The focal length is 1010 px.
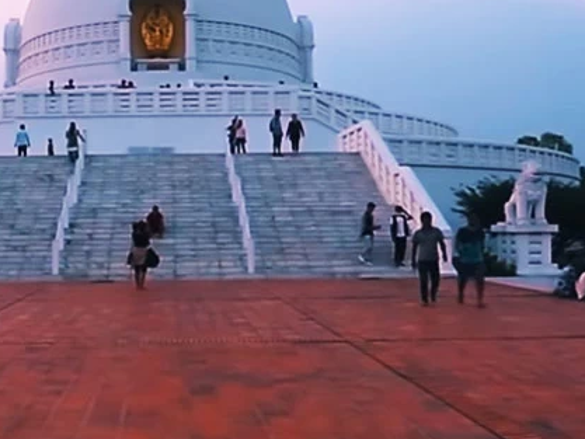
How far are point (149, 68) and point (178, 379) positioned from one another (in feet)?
111

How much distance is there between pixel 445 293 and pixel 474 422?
999 cm

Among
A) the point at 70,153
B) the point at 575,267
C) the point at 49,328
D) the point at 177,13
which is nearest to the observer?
the point at 49,328

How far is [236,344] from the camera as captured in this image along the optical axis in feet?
32.8

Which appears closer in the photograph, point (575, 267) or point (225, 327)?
point (225, 327)

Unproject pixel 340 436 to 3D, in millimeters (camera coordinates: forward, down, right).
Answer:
(6127, 1289, 273)

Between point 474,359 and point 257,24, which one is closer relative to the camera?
point 474,359

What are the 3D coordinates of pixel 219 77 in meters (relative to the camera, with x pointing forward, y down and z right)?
(40.56, -5.70, -2.94)

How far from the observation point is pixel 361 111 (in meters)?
36.0

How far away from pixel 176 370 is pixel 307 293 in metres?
7.74

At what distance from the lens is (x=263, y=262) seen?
20.3 m

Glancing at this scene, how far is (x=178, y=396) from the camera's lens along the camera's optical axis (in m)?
7.29

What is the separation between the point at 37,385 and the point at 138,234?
9.42m

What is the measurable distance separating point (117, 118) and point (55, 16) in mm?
13595

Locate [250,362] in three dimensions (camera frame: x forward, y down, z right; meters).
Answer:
(8.89, 1.25, -0.37)

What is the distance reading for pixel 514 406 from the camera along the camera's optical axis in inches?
283

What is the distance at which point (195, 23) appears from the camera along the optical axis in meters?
41.1

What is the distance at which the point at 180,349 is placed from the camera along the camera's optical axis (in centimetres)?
960

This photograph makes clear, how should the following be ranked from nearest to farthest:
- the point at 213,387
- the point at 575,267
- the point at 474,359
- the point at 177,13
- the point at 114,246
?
1. the point at 213,387
2. the point at 474,359
3. the point at 575,267
4. the point at 114,246
5. the point at 177,13

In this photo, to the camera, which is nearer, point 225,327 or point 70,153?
point 225,327

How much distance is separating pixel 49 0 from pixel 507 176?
2210 cm

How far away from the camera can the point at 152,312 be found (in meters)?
13.0

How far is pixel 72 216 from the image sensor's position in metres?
22.2
